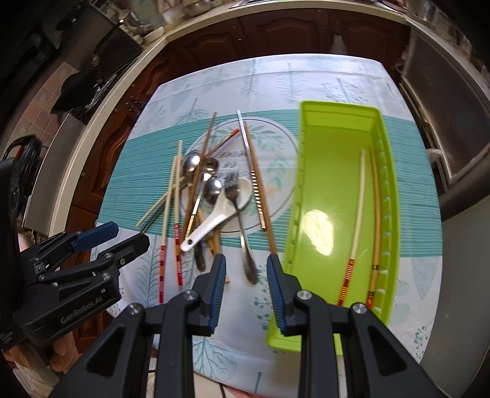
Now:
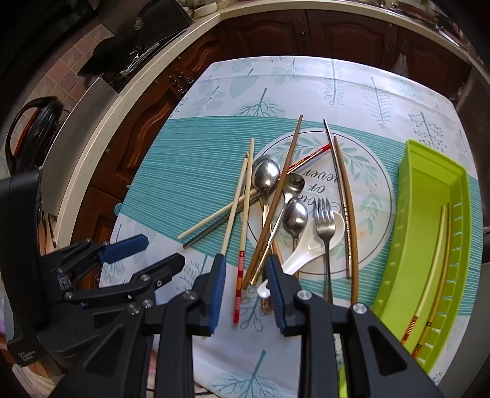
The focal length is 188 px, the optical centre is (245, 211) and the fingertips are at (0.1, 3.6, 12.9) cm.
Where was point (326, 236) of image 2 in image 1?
[232, 198]
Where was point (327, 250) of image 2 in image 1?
[237, 209]
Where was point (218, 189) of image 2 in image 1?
[162, 184]
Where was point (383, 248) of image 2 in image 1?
[293, 199]
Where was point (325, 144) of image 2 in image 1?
[235, 130]
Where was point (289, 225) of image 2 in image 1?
[208, 197]
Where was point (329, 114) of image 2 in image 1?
[243, 105]
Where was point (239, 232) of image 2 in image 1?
[174, 211]
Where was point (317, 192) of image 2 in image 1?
[229, 167]
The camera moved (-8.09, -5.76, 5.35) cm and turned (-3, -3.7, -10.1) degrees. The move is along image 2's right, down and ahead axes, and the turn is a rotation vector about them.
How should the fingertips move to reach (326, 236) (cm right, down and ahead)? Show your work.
Match in image 1: (232, 198)
Lens distortion: too large to triangulate
Depth by eye ≈ 18.2 cm
Right of the camera ≈ 8.4 cm
Down from the camera ≈ 2.7 cm
Offset = (right, down, depth) − fingertips = (8.4, 2.7, 18.2) − (0.1, 3.6, 12.9) = (8.3, -0.9, 5.3) cm
Would the fingertips close on that exact spot? no
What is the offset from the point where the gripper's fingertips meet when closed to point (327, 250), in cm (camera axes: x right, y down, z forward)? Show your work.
Match in image 1: (237, 209)
Lens distortion: too large to triangulate
Depth by eye ≈ 18.2 cm
Right of the camera ≈ 8.6 cm
Down from the camera ≈ 4.1 cm
Offset = (right, down, depth) − fingertips = (8.6, 4.1, 18.2) − (0.1, 3.6, 12.9) = (8.5, 0.5, 5.3) cm
Would the fingertips close on that exact spot? no
